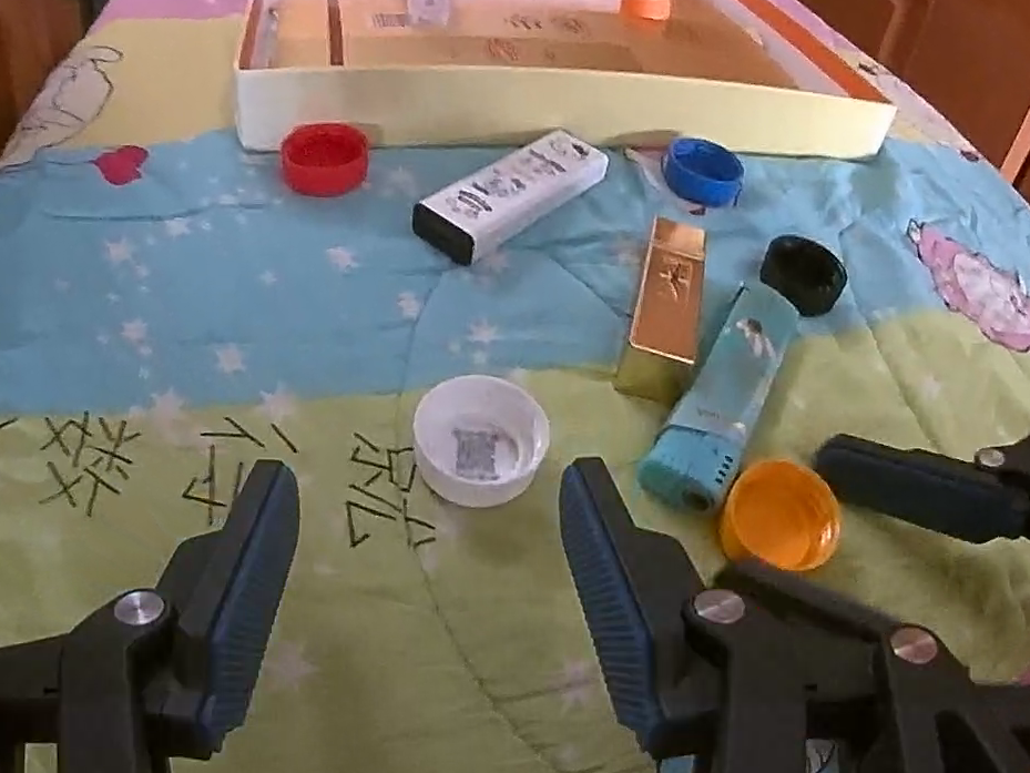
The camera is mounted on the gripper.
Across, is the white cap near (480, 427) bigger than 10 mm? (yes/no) yes
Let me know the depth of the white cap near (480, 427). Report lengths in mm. roughly 158 mm
